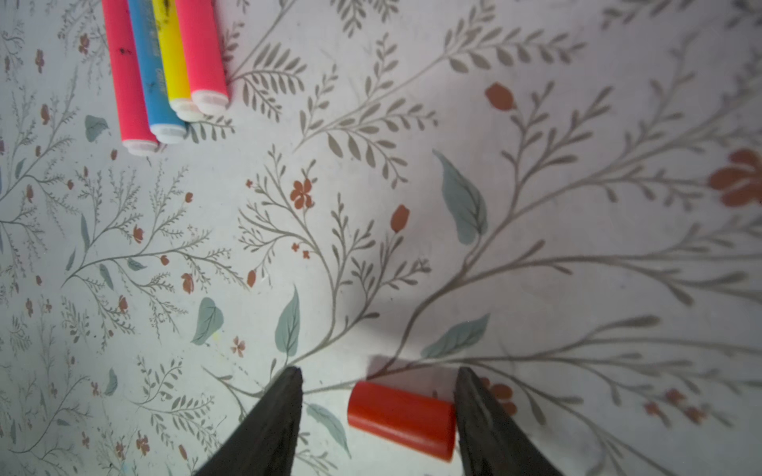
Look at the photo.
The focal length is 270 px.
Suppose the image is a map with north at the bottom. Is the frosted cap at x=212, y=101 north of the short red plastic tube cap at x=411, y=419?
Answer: No
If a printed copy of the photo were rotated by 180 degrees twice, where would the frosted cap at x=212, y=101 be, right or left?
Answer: Left
